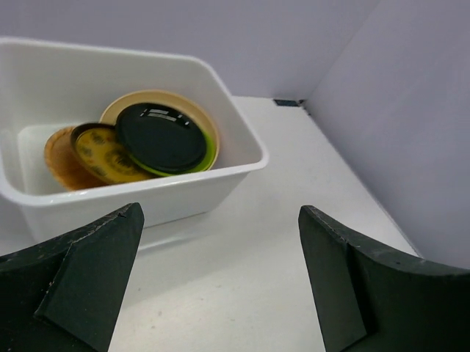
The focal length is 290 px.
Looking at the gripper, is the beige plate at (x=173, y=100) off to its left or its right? left
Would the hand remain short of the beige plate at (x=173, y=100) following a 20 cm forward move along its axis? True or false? true
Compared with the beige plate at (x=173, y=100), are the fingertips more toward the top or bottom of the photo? bottom
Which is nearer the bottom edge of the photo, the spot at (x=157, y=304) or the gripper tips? the spot at (x=157, y=304)
